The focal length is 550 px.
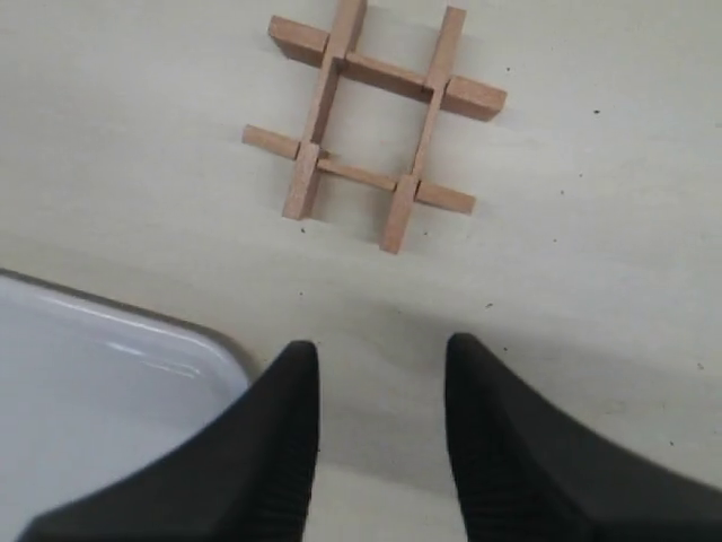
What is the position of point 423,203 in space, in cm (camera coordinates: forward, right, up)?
(19.4, 2.2, 1.6)

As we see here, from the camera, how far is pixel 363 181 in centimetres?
17.5

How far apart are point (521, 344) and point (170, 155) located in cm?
14.1

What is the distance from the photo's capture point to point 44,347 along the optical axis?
20.5 centimetres

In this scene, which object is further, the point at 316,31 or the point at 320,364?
the point at 320,364

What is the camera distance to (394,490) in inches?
8.00

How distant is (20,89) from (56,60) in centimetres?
1.7

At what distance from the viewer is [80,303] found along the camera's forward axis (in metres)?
0.20

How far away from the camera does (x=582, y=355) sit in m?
0.20

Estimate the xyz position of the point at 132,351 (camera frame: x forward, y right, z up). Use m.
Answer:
(0.203, -0.082, -0.037)

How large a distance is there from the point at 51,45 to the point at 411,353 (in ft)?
0.55

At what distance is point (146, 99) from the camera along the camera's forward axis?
0.20 m

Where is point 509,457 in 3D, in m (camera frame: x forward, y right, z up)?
(0.073, 0.020, -0.027)

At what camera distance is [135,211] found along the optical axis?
201 mm

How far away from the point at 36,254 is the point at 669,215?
8.79 inches

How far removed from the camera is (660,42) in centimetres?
18.7

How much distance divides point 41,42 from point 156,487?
0.19 metres

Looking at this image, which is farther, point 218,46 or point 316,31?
point 218,46

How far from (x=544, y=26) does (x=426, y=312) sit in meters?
0.10

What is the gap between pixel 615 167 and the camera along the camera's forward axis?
0.624ft
